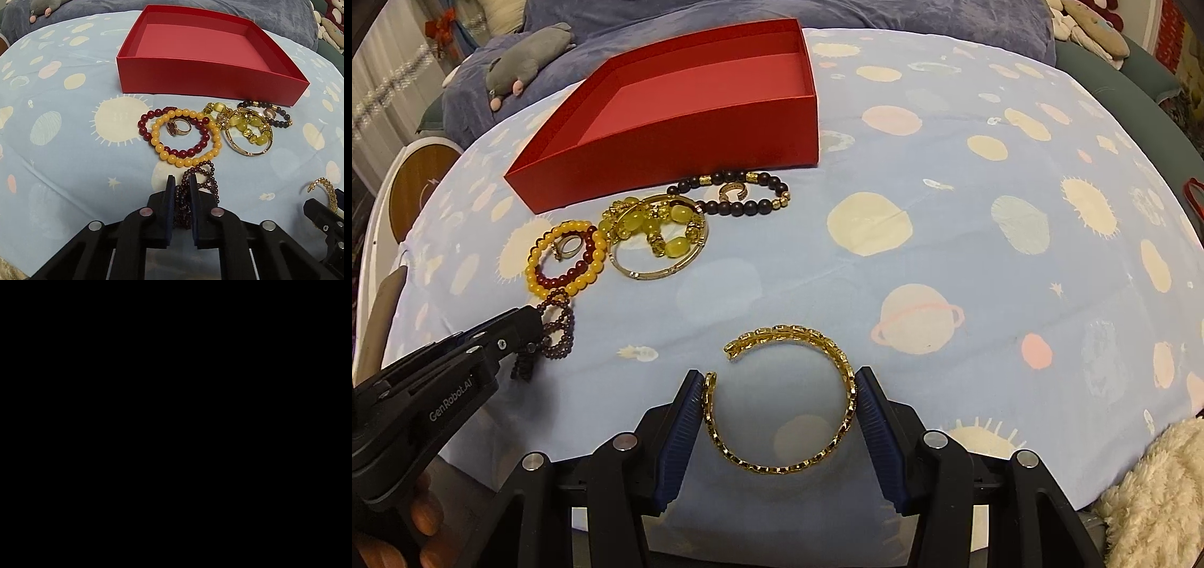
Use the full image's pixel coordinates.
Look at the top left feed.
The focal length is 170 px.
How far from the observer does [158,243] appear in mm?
67

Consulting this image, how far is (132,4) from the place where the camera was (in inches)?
24.94

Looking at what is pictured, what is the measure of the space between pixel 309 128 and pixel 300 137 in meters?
0.036

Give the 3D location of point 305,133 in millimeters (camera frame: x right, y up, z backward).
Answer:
(182, 7, -176)

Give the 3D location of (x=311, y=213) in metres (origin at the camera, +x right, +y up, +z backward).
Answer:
(0.125, -0.069, -0.102)

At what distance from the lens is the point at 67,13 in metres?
0.593

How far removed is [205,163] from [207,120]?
0.141 feet

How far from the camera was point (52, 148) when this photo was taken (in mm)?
140

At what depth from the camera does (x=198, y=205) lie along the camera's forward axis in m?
0.088

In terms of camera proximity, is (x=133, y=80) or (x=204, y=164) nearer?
(x=204, y=164)

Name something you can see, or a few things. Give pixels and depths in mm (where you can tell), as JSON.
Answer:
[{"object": "ring", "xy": [179, 128]}, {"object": "red bead bracelet", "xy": [143, 125]}, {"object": "dark garnet bead bracelet", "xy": [203, 174]}, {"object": "yellow bead bracelet", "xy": [179, 160]}, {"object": "red open box", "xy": [208, 79], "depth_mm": 168}]

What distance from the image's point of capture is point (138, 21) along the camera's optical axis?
0.209 metres

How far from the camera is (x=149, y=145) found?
153 millimetres

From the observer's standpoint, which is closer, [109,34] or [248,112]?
[248,112]

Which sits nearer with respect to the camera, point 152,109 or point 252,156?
point 252,156

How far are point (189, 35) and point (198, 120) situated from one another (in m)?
0.220

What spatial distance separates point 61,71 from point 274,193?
12.81 inches

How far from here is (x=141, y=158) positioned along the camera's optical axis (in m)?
0.145
